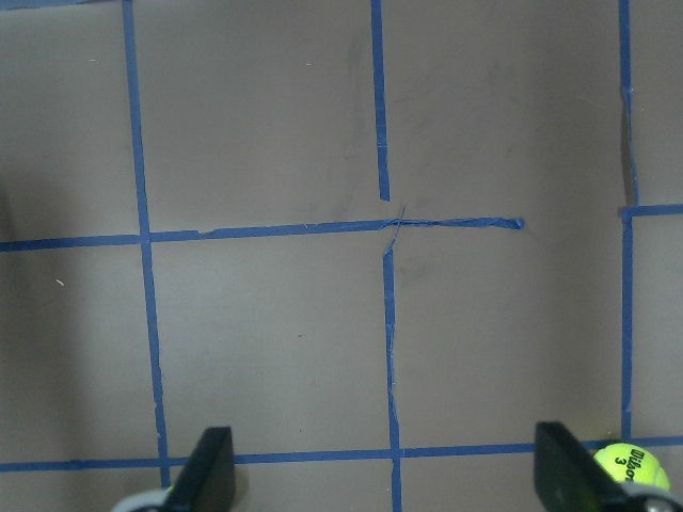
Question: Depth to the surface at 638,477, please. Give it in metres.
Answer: 0.459

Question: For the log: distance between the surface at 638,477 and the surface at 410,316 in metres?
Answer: 0.257

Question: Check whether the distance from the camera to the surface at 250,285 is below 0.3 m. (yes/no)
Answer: no

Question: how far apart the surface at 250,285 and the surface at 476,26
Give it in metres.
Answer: 0.335

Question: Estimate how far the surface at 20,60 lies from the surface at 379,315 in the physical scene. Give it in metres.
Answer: 0.438

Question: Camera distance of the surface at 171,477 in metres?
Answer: 0.522

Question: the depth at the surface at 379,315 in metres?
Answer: 0.502

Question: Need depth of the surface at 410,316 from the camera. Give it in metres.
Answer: 0.501

